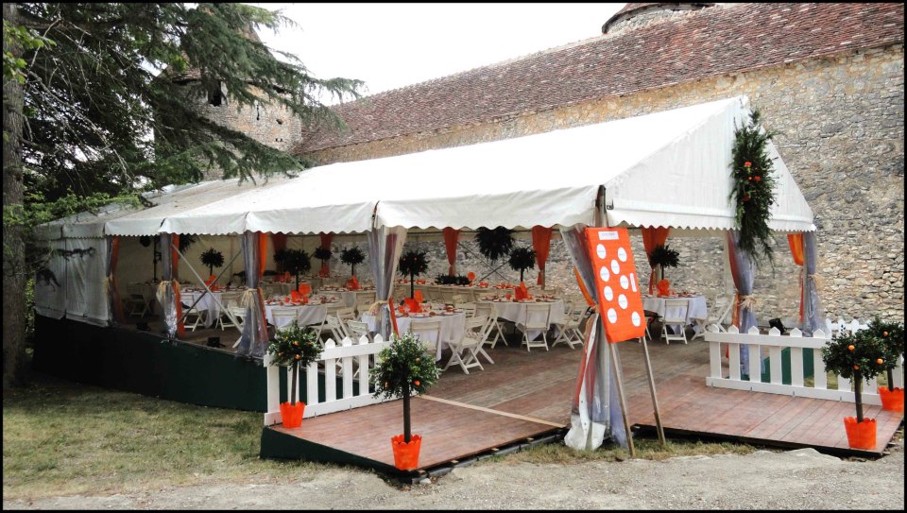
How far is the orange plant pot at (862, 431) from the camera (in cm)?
425.4
